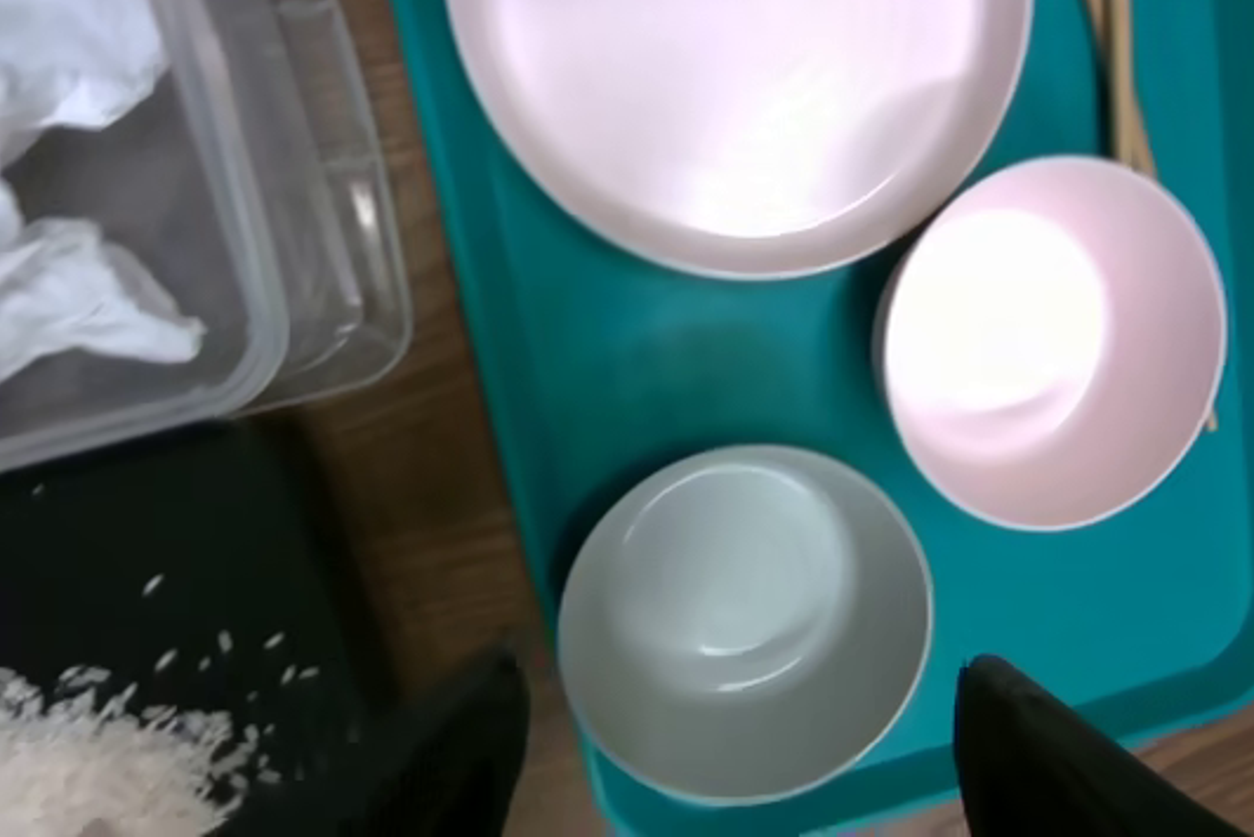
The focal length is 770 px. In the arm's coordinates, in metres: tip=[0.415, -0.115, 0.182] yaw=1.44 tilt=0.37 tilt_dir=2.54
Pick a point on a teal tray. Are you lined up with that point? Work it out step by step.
Teal tray: at (651, 364)
Spot straight below the gripper: (655, 442)
Gap right in the picture ~ -0.002 m
Gap up in the picture ~ 0.028 m
Picture right, in the arm's axes = (cos(yaw), sin(yaw)) = (cos(1.44), sin(1.44)) = (0.130, 0.991)
Picture up, in the arm's axes = (-sin(yaw), cos(yaw)) = (-0.991, 0.130)
Move = gap right * picture right + gap up * picture up = -0.002 * (0.130, 0.991) + 0.028 * (-0.991, 0.130) = (-0.028, 0.002) m
New position = tip + move = (0.415, -0.115) + (-0.028, 0.002) = (0.387, -0.113) m
Distance to move = sqrt((-0.028)**2 + 0.002**2) = 0.028 m
Lined up (within 0.02 m)? 0.028 >= 0.02, so no
